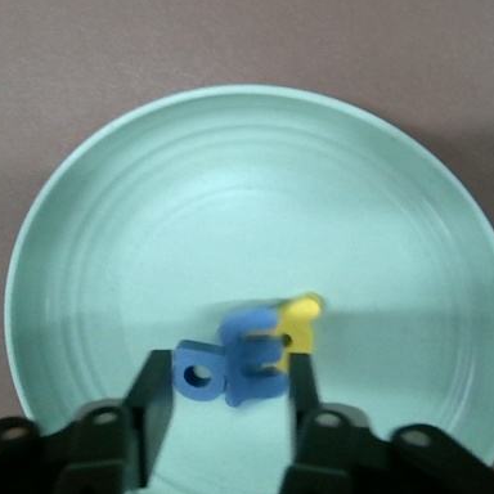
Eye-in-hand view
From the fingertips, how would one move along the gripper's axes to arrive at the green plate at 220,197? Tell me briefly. 0.6 centimeters to the left, 6.2 centimeters up and 4.4 centimeters forward in the hand's frame.
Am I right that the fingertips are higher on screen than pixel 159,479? Yes.
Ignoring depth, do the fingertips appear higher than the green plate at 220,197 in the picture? No.
